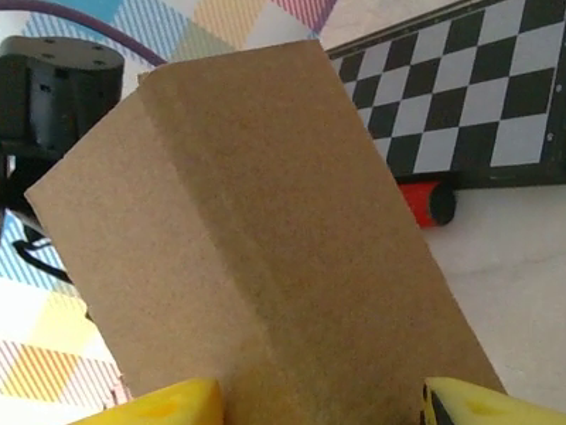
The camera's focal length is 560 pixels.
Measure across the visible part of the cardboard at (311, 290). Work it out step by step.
Physical size ≈ 7.1 cm
Opposite edges: (128, 387), (419, 234)
Apparent size = sqrt((419 - 128)^2 + (387 - 234)^2) = 329 px
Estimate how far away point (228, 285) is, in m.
0.092
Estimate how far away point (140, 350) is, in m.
0.110
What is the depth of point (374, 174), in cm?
12.5
